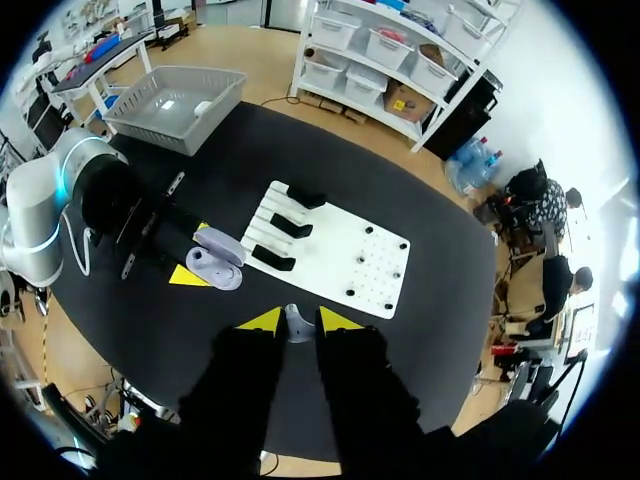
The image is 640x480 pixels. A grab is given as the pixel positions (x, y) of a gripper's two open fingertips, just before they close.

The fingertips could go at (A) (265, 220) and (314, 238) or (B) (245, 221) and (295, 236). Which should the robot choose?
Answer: A

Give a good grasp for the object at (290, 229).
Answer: [[284, 240], [294, 219]]

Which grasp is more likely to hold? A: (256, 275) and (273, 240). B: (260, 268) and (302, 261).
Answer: A

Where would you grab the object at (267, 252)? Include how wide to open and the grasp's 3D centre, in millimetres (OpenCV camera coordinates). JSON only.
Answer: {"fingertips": [[267, 272], [277, 249]], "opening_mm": 41, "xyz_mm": [-55, 43, 327]}

